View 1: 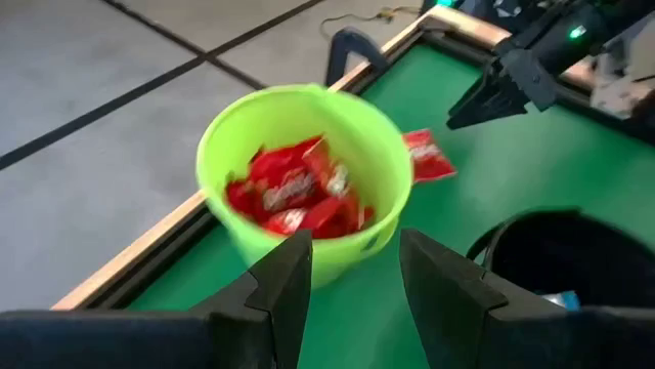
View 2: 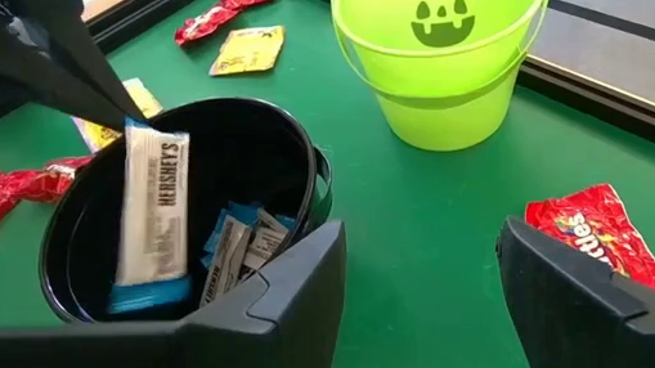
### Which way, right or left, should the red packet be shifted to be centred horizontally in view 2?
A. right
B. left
B.

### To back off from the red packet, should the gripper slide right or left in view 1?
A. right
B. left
B.

